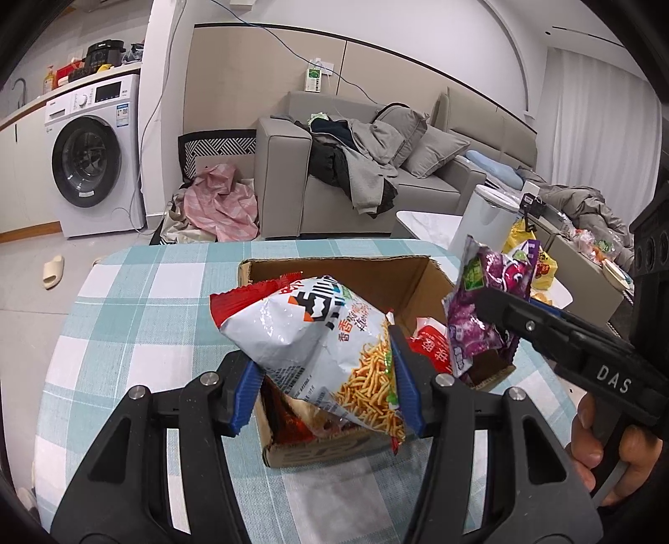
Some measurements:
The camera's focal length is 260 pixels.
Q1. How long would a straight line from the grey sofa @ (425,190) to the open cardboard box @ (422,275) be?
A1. about 124.7 cm

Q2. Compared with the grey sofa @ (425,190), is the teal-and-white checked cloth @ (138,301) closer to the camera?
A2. yes

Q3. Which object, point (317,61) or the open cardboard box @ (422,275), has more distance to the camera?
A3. point (317,61)

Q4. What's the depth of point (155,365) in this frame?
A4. about 21.8 cm

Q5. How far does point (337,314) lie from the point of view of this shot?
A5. about 10.5 cm

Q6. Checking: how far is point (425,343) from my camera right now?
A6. about 19.1 cm

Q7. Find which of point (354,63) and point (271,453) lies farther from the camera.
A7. point (354,63)

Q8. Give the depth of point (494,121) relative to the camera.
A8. about 195.9 cm

